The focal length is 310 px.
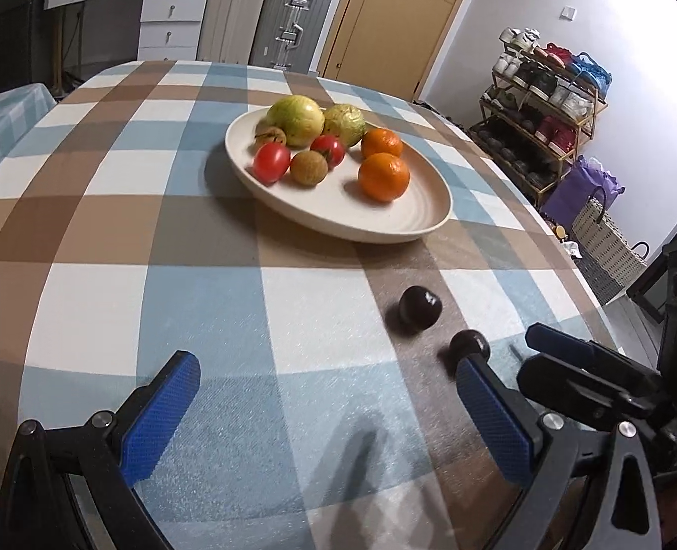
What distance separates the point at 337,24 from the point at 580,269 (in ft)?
7.983

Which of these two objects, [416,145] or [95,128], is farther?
[416,145]

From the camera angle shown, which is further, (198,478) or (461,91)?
(461,91)

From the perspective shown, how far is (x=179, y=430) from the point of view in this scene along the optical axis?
0.122 m

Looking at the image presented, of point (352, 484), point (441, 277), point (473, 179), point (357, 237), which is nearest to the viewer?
point (352, 484)

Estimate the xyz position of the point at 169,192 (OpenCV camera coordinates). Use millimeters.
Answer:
(-138, -67, 218)

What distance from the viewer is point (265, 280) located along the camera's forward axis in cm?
19.8

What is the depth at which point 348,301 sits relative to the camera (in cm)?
21.0

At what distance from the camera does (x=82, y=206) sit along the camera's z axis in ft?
0.580

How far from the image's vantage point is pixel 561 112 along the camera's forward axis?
1.234 m

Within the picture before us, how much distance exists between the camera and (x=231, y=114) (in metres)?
0.338

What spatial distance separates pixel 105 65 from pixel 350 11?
1988 mm

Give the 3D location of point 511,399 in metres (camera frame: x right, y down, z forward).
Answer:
(0.050, 0.036, 0.073)

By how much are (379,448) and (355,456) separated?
0.050ft

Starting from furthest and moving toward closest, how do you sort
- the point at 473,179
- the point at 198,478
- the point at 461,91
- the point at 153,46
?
the point at 461,91, the point at 153,46, the point at 473,179, the point at 198,478

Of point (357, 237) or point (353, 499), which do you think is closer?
point (353, 499)

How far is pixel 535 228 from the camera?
0.428m

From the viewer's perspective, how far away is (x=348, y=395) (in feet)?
0.543

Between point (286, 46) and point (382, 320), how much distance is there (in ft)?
6.492

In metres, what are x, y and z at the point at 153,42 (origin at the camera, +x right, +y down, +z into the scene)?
(-1.123, -1.420, 1.218)

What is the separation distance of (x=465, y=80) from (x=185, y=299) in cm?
286.9

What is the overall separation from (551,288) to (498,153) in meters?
1.777

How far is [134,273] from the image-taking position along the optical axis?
16.5 cm
